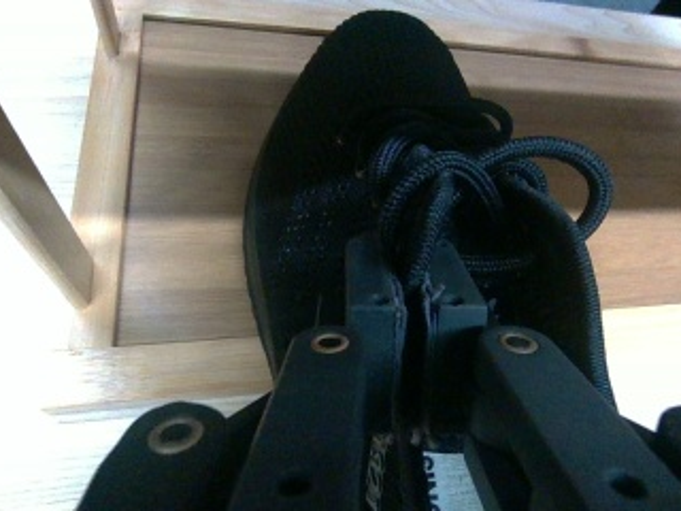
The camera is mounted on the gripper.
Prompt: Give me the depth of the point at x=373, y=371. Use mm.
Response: It's 81 mm away.

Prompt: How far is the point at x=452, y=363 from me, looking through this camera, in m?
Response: The point at x=452, y=363 sits about 0.081 m away.

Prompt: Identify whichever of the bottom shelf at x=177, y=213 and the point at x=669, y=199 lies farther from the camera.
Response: the point at x=669, y=199

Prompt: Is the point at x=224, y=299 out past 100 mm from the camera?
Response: yes

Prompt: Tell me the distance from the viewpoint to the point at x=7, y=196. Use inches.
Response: Its depth is about 4.5 in.

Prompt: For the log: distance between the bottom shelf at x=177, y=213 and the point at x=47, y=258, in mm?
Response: Around 70 mm, point to point.

